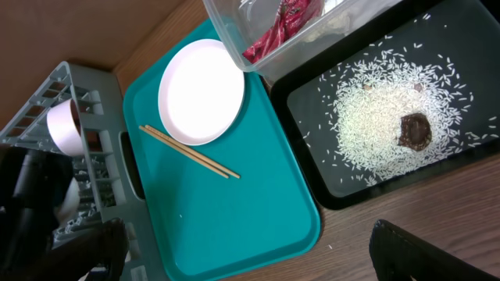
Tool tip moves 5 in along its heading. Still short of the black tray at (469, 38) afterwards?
yes
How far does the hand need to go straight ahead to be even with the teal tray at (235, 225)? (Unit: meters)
about 0.241 m
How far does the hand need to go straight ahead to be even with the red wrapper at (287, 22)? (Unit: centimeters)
about 28.4 cm
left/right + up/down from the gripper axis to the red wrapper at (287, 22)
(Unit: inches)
1.9 in to the right / 2.9 in up
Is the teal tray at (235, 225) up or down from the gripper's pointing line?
down
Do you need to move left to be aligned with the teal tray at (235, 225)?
yes
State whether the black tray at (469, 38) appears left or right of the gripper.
right
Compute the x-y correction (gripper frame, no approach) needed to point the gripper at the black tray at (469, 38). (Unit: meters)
0.247 m to the right / 0.057 m up
